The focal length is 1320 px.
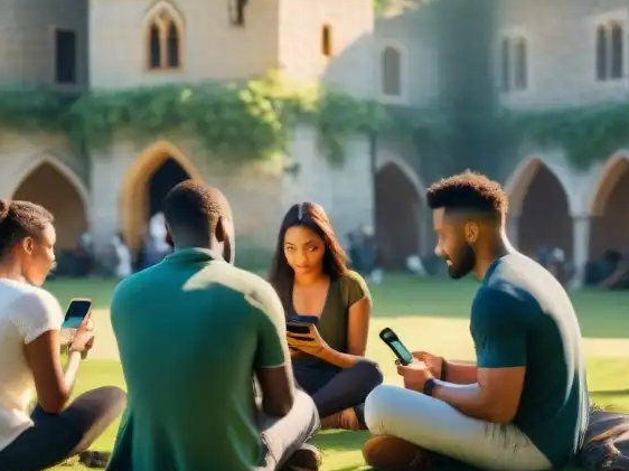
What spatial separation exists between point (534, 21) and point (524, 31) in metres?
0.35

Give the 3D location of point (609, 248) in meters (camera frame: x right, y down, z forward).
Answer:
(7.06, 0.32, 31.59)

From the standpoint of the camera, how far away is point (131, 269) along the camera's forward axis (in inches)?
1113

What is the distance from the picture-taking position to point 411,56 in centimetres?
3199

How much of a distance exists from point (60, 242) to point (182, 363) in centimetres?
2738

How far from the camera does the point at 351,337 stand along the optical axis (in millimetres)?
7441

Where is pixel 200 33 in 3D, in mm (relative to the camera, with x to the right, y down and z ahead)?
(-2429, -4331, 28304)

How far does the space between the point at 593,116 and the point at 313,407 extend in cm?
2360

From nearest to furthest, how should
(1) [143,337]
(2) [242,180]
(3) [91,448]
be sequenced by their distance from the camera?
(1) [143,337] < (3) [91,448] < (2) [242,180]

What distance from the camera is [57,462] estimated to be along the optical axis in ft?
21.2

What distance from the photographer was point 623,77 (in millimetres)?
29049

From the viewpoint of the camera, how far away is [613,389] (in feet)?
32.8

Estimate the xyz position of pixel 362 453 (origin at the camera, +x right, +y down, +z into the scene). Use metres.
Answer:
(0.25, 1.13, 6.82)

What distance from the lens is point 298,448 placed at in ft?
20.2

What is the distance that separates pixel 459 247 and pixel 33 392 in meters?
2.33

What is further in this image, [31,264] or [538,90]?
[538,90]

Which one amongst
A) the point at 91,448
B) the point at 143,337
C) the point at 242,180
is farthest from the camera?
the point at 242,180

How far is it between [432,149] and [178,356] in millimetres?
26853

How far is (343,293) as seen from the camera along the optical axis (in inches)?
292

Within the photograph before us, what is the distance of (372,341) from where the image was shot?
14.4 metres

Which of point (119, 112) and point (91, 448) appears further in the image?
point (119, 112)

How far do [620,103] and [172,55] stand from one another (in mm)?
9780

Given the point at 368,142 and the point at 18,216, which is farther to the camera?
the point at 368,142
